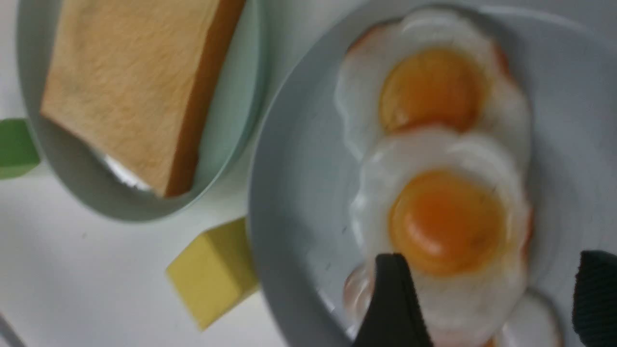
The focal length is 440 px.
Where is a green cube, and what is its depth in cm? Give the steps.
Location: (14, 146)
Edge pixels: (20, 118), (20, 176)
Size in the image = 176 - 118 = 58 px
Physical size ≈ 4.2 cm
Distance from the camera = focal length * physical size / size in the image = 440 * 4.2 / 58 = 31.9 cm
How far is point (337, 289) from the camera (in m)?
0.213
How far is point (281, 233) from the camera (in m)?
0.219
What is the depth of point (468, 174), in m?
0.167
